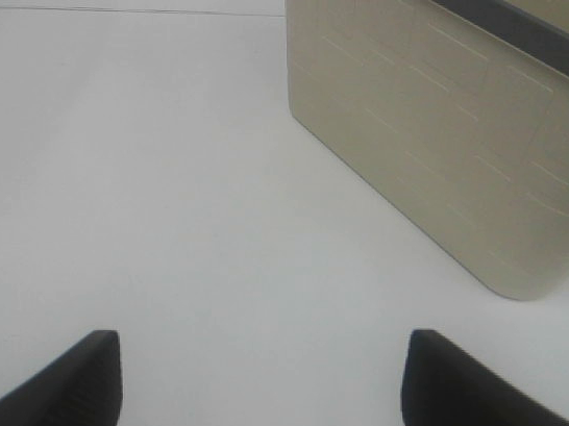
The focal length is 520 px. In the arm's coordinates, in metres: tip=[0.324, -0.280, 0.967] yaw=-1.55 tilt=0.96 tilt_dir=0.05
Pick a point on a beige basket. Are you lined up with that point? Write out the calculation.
Beige basket: at (439, 136)
Where the gripper would land, going straight down: below the picture
Offset right in the picture ≈ 0.127 m
Offset up in the picture ≈ 0.222 m
Picture right, in the arm's axes = (cos(yaw), sin(yaw)) = (cos(-1.55), sin(-1.55)) = (0.021, -1.000)
Picture up, in the arm's axes = (-sin(yaw), cos(yaw)) = (1.000, 0.021)
Move = offset right · picture right + offset up · picture up = 0.127 · (0.021, -1.000) + 0.222 · (1.000, 0.021) = (0.225, -0.122) m
Target = tip + move = (0.324, -0.280) + (0.225, -0.122) = (0.549, -0.402) m
Distance to move = √(0.225² + (-0.122)²) = 0.256 m
Lined up (within 0.02 m)? 0.256 ≥ 0.02, so no
